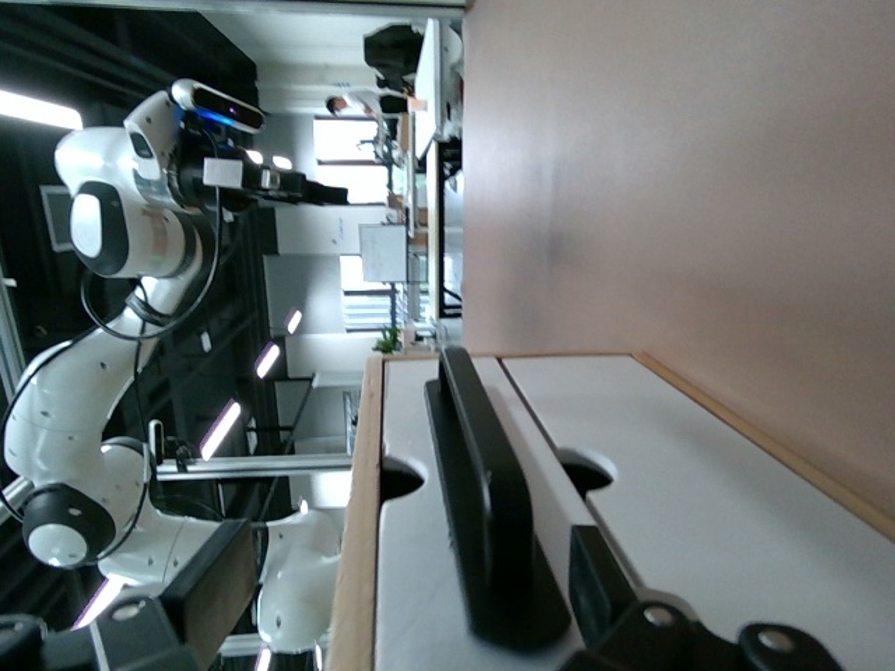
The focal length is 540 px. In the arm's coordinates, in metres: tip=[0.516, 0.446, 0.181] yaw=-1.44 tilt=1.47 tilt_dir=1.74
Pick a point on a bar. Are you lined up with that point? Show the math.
Bar: at (484, 503)
Where the gripper would land if lowered vertically: right of the picture
Offset right in the picture ≈ 0.007 m, after correcting for the viewing angle (in raw pixels, the point is left of the landing spot)
Offset up in the picture ≈ 0.012 m
Picture right, in the arm's axes = (cos(yaw), sin(yaw)) = (cos(-1.44), sin(-1.44)) = (0.130, -0.991)
Picture up, in the arm's axes = (-sin(yaw), cos(yaw)) = (0.991, 0.130)
Move = offset right × picture right + offset up × picture up = 0.007 × (0.130, -0.991) + 0.012 × (0.991, 0.130) = (0.013, -0.005) m
Target = tip + move = (0.516, 0.446) + (0.013, -0.005) = (0.529, 0.441) m
Length of the move = √(0.013² + (-0.005)²) = 0.014 m
Lined up (within 0.02 m)? 0.014 < 0.02, so yes
